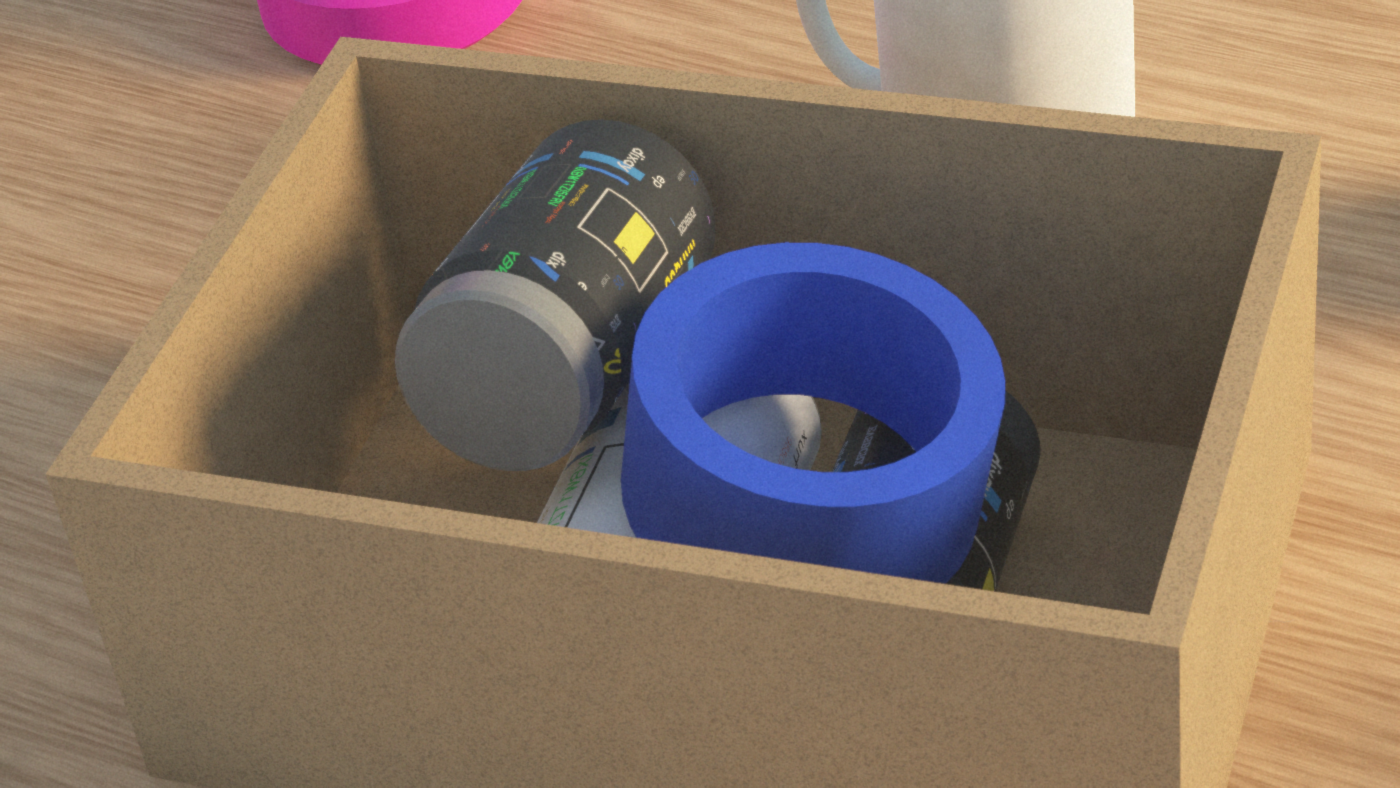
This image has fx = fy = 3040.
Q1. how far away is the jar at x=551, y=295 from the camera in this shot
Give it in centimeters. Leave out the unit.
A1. 82

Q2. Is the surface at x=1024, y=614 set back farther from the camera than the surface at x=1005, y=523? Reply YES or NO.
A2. NO

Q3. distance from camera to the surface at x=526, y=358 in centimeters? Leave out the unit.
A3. 82

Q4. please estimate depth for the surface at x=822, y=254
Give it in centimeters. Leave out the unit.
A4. 84

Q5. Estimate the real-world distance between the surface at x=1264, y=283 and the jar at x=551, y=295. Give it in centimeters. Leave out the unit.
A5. 19

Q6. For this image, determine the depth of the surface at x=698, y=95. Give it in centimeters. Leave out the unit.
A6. 90

